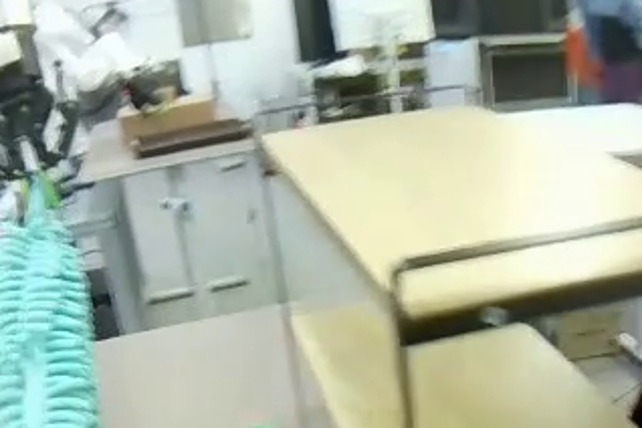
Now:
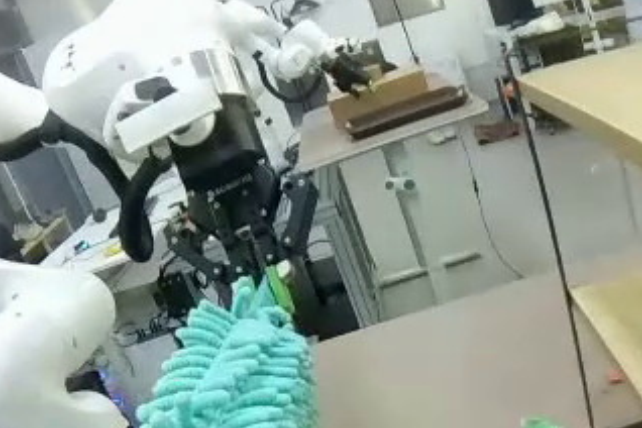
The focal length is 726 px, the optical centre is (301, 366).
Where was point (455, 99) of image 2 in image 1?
[240, 132]
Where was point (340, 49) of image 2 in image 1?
[138, 69]
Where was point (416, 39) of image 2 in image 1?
[219, 64]
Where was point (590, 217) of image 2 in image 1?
hidden
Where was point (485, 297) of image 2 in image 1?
[231, 318]
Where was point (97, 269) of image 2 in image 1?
out of view
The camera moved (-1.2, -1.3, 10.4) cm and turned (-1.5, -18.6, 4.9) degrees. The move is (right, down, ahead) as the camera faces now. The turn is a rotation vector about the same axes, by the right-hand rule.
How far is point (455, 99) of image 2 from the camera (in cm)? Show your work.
Same point in image 1: (240, 132)
Lens distortion: too large to triangulate
Depth ≈ 209.2 cm
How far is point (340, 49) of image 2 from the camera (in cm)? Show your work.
Same point in image 1: (138, 69)
Lens distortion: too large to triangulate
Depth ≈ 220.2 cm
